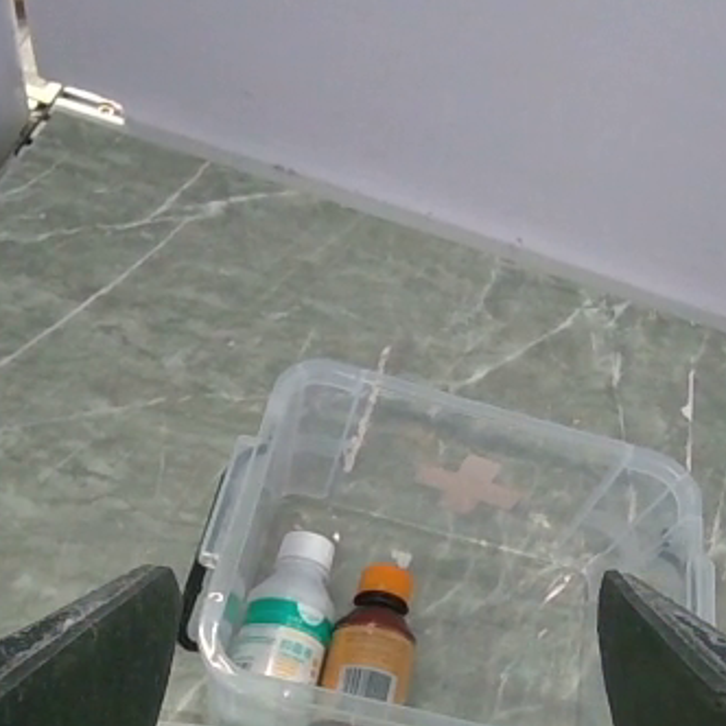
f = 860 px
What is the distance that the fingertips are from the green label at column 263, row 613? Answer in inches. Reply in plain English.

approx 11.3 inches

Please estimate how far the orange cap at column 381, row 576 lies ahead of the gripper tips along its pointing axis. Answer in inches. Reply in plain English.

The orange cap at column 381, row 576 is 6.9 inches ahead.

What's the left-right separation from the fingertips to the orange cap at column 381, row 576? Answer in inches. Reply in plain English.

That's 0.9 inches left.

